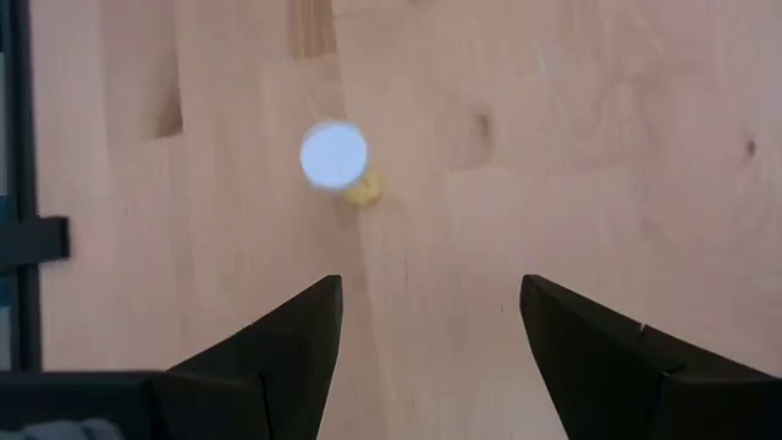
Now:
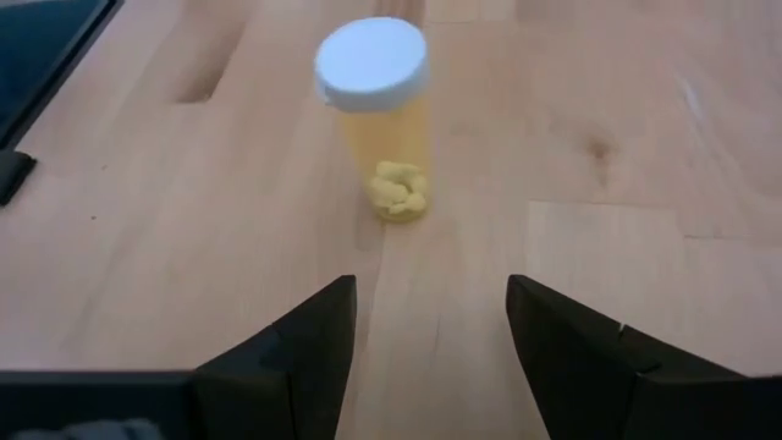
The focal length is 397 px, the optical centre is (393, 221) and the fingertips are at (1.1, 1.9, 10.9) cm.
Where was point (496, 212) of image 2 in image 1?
[427, 186]
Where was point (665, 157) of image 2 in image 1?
[526, 118]
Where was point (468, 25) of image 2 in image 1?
[369, 13]
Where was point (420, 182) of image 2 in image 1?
[373, 176]
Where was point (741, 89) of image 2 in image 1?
[573, 50]
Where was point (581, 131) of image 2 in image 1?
[470, 107]
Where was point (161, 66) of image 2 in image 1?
[119, 102]
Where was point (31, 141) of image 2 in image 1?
[48, 204]
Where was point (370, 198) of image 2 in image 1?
[343, 200]
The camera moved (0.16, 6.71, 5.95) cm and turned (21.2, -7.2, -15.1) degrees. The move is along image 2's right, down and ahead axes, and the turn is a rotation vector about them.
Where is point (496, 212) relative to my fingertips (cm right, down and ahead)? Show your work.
Same point in image 1: (427, 186)
Lens distortion: small
Corrected for the turn = (427, 186) rotated by (-21.2, 7.2, 15.1) degrees = (469, 353)
Parallax in y = 353 - 212 = 141 px
Pixels from centre = 353 - 221 = 132 px
Depth = (focal length * move down - pixels from centre * move ahead) / parallax = (397 * 6.71 - 132 * 5.95) / 141 = (2663.87 - 785.4) / 141 = 1878.47 / 141 = 13.3 cm
Right of the camera = (x - centre x) * depth / focal length = (496 - 393) * 13.3 / 397 = 3.5 cm
Down from the camera = (y - centre y) * depth / focal length = (212 - 221) * 13.3 / 397 = -0.3 cm
From the fingertips = (right, down, depth) - fingertips = (3.5, -0.3, 13.3) - (1.1, 1.9, 10.9) = (2.4, -2.2, 2.4) cm
Between the fingers? no
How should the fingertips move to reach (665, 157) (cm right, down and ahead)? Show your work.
Same point in image 1: (526, 118)
Lens distortion: small
Corrected for the turn = (526, 118) rotated by (-21.2, 7.2, 15.1) degrees = (586, 311)
Parallax in y = 311 - 157 = 154 px
Pixels from centre = 311 - 221 = 90 px
Depth = (focal length * move down - pixels from centre * move ahead) / parallax = (397 * 6.71 - 90 * 5.95) / 154 = (2663.87 - 535.5) / 154 = 2128.37 / 154 = 13.8 cm
Right of the camera: about 9.6 cm
Down from the camera: about -2.3 cm
From the fingertips = (right, down, depth) - fingertips = (9.6, -2.3, 13.8) - (1.1, 1.9, 10.9) = (8.5, -4.2, 2.9) cm
Between the fingers? no
